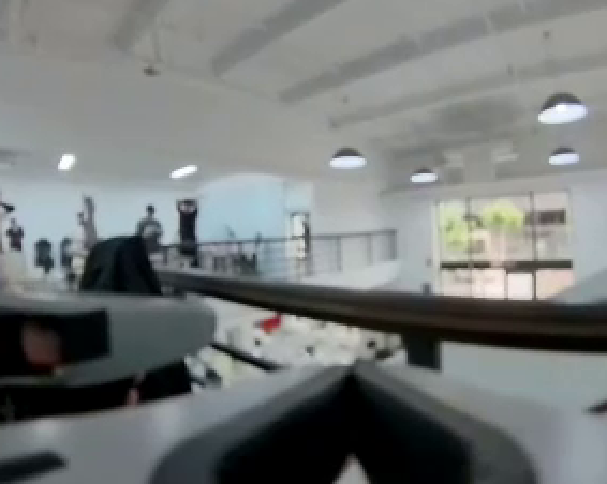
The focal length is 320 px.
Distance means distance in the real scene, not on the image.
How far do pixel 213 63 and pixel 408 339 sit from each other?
5139mm

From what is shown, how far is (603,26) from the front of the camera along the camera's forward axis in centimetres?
241.4

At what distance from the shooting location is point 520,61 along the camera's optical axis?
3.618 metres

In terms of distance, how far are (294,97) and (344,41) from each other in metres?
1.581

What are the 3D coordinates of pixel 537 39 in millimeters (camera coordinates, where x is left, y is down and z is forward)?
(-2999, -2618, 3029)

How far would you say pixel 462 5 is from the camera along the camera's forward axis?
113.17 inches

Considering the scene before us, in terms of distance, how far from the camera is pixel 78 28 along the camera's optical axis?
303.3 centimetres

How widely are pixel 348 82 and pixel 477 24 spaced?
6.968 feet

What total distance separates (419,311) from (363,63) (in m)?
4.831

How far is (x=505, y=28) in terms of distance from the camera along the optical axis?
2891 millimetres

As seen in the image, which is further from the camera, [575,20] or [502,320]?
[575,20]

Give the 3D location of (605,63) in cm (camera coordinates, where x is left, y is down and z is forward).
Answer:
(-426.0, -249.3, 295.7)

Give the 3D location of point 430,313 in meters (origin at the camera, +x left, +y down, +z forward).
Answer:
(-0.206, 0.122, 0.502)

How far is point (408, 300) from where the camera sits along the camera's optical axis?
537mm

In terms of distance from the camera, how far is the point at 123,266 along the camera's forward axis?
841mm

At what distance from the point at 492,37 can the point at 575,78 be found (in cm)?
184.7

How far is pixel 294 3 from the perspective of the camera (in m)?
3.165

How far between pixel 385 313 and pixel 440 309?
10.6cm

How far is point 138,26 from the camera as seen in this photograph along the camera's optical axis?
3058 mm
